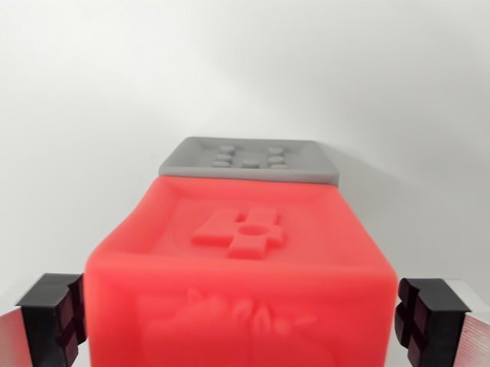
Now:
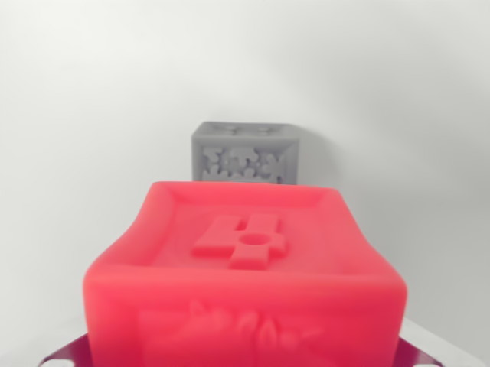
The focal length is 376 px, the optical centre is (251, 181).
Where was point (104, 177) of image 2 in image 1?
[43, 217]
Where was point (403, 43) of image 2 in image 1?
[488, 22]
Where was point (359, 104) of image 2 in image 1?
[419, 112]
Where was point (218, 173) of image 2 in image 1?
hidden
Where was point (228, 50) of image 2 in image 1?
[223, 30]
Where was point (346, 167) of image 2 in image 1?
[396, 204]
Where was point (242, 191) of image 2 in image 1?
moved
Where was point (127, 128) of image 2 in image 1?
[73, 146]
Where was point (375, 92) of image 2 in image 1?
[444, 95]
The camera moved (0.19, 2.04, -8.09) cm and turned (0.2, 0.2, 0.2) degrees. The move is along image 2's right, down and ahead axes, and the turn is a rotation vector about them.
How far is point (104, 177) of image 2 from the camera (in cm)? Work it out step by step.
In image 1: (43, 217)
Lens distortion: small
Without the rotation = (43, 217) rotated by (-0.2, -0.2, -0.2) degrees = (41, 219)
Disparity in x = 41 - 104 = -63 px
Pixels from centre = 41 - 251 = -210 px
Depth = (focal length * move right - pixels from centre * move ahead) / disparity = (376 * 0.19 - (-210) * (-8.09)) / (-63) = (71.44 - 1698.9) / (-63) = -1627.46 / (-63) = 25.8 cm
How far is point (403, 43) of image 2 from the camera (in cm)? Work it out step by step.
In image 1: (488, 22)
Lens distortion: small
Without the rotation = (488, 22) rotated by (-0.2, -0.2, -0.2) degrees = (485, 23)
Disparity in x = 485 - 403 = 82 px
Pixels from centre = 485 - 251 = 234 px
Depth = (focal length * move right - pixels from centre * move ahead) / disparity = (376 * 0.19 - 234 * (-8.09)) / 82 = (71.44 - (-1893.06)) / 82 = 1964.5 / 82 = 24.0 cm
